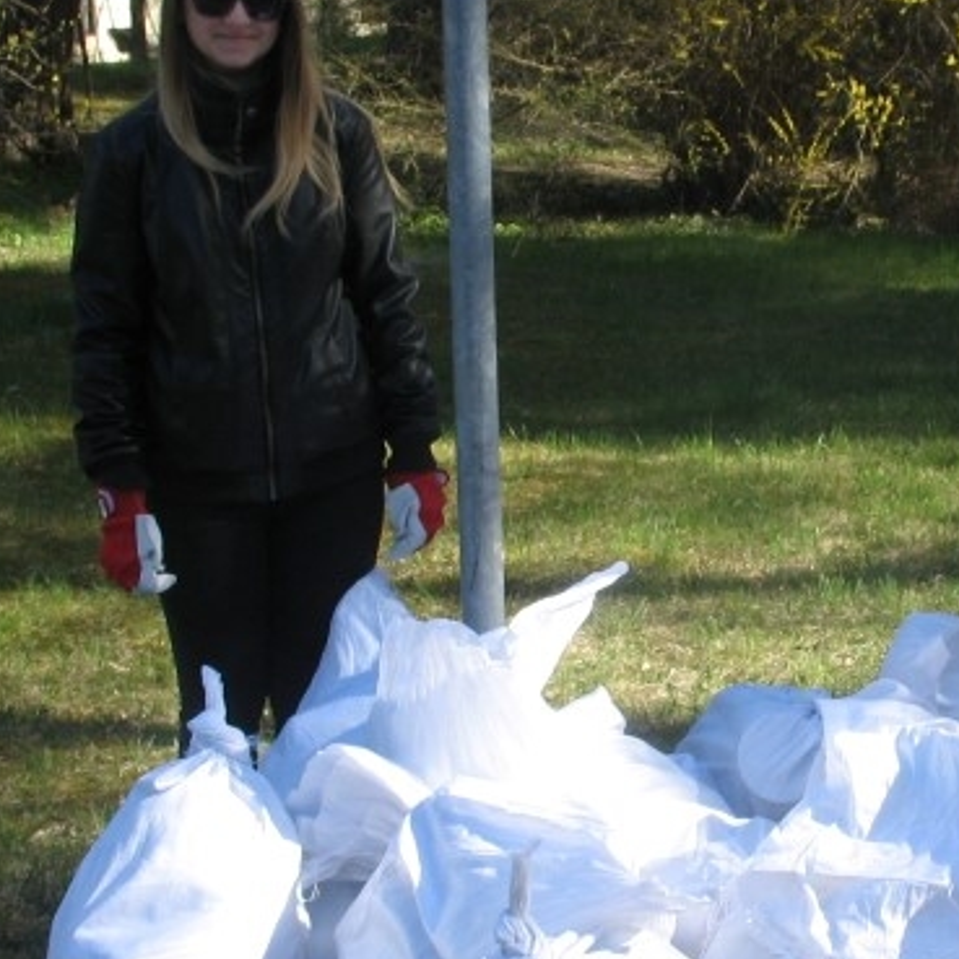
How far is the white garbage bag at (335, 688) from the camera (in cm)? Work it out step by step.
Endpoints: (393, 584), (284, 803)
Actual size ≈ 39.5 cm
Size in pixels = √((393 − 284)² + (803 − 584)²) = 245 px
Focal length ≈ 2410 px
Depth = focal length × actual size ÷ size in pixels = 2410 × 39.5 ÷ 245 = 388.6 cm
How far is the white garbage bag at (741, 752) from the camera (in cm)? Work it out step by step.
Endpoints: (674, 752), (819, 752)
Actual size ≈ 23.2 cm
Size in pixels = 819 − 674 = 145 px
Depth = focal length × actual size ÷ size in pixels = 2410 × 23.2 ÷ 145 = 385.6 cm
